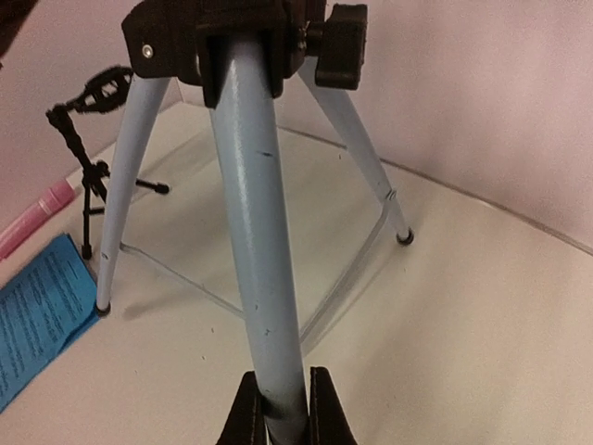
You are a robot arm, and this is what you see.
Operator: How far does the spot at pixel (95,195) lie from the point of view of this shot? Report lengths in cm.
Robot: 47.8 cm
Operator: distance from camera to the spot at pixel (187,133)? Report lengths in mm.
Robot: 614 mm
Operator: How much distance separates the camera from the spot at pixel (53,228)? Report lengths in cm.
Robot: 46.7 cm
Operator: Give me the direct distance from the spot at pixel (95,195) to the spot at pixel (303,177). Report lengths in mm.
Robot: 355 mm
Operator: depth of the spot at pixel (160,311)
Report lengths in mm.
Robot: 337 mm
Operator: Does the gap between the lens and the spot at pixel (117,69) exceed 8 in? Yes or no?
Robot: yes
